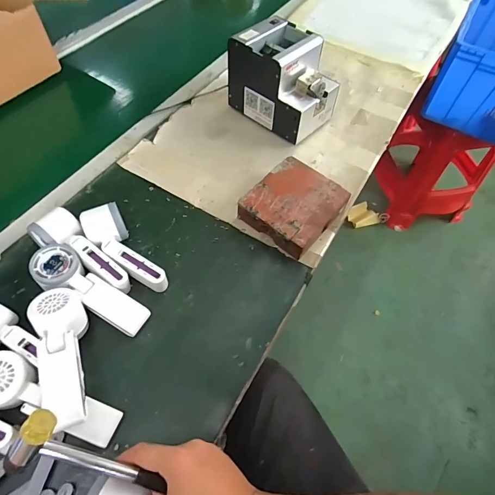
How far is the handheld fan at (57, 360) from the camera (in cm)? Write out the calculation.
Edge pixels: (53, 288), (74, 425)
Physical size ≈ 16.4 cm
Size in pixels = √((74 − 53)² + (425 − 288)²) = 139 px
Focal length ≈ 350 px
Depth = focal length × physical size ÷ size in pixels = 350 × 16.4 ÷ 139 = 41.3 cm
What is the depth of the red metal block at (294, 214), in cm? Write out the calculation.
Edge pixels: (259, 181), (325, 229)
Physical size ≈ 13.4 cm
Size in pixels = √((325 − 259)² + (229 − 181)²) = 82 px
Depth = focal length × physical size ÷ size in pixels = 350 × 13.4 ÷ 82 = 57.2 cm
